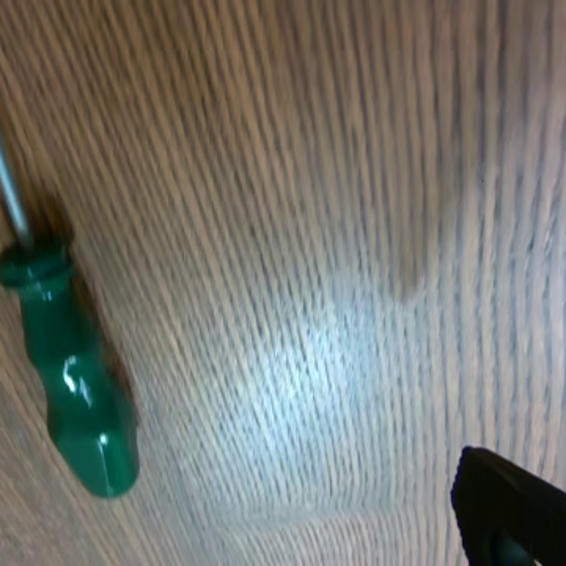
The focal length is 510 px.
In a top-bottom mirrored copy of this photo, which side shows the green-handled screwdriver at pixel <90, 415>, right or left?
Left.

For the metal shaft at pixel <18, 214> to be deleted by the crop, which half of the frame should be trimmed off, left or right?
Left.

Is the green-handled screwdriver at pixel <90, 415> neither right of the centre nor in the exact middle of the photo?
Yes.

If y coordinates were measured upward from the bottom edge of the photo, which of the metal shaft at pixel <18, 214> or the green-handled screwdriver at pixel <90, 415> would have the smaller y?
The green-handled screwdriver.

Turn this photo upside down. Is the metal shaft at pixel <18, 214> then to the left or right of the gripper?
Right.

